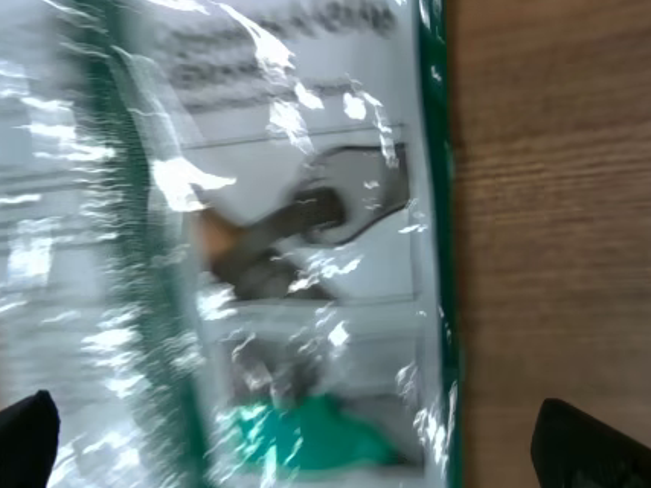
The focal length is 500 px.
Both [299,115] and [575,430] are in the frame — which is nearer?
[575,430]

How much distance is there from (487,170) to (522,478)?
0.082 meters

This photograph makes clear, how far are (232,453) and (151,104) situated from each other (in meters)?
0.107

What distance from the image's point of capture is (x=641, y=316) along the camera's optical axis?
0.390 ft

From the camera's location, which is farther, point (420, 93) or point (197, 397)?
point (197, 397)

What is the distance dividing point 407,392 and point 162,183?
89mm

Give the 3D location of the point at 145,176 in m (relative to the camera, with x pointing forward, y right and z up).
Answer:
(0.138, -0.052, 0.019)

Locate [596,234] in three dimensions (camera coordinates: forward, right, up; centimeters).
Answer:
(11.7, 6.2, 0.2)

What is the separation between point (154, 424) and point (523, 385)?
0.367ft

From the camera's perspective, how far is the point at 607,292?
0.391 feet

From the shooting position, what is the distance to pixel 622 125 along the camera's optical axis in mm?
111

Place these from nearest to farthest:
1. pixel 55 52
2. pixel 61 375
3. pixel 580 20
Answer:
pixel 580 20 → pixel 55 52 → pixel 61 375

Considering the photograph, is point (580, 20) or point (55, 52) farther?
point (55, 52)

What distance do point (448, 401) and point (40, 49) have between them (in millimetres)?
151

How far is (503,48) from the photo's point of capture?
0.112 meters

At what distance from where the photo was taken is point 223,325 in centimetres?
14.4

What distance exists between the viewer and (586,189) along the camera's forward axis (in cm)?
11.5

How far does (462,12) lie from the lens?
0.367ft

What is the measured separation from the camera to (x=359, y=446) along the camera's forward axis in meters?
0.142

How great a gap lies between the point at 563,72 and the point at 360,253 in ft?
0.203

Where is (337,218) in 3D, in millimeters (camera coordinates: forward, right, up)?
(129, 3, 7)

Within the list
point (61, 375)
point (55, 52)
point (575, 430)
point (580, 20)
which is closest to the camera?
point (575, 430)

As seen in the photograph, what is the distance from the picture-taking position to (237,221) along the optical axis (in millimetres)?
136
